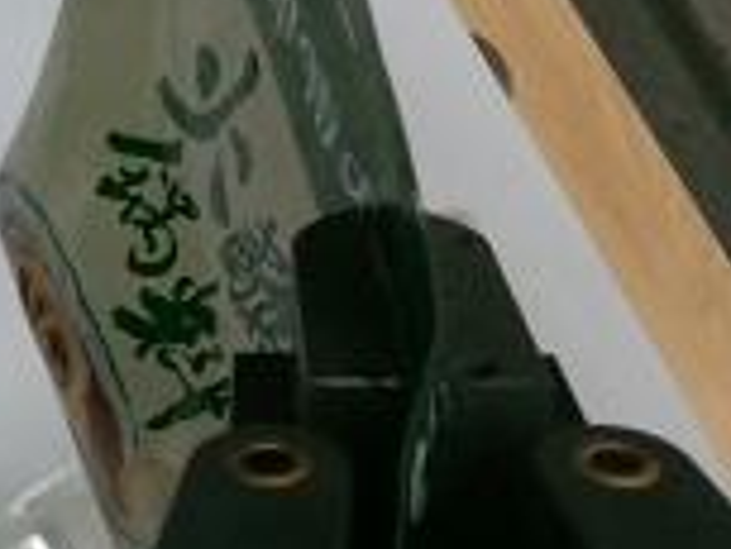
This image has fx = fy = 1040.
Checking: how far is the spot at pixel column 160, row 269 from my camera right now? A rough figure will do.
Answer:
~17 cm
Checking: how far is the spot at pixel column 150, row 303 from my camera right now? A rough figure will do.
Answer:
~17 cm
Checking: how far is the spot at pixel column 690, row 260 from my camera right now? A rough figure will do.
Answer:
~52 cm
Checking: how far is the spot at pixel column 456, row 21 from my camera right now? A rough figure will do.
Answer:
~47 cm
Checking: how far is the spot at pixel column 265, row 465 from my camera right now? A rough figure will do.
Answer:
~7 cm
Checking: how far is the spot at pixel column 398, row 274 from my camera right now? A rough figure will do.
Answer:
~9 cm
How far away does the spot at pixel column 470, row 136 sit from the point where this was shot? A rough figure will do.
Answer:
~46 cm
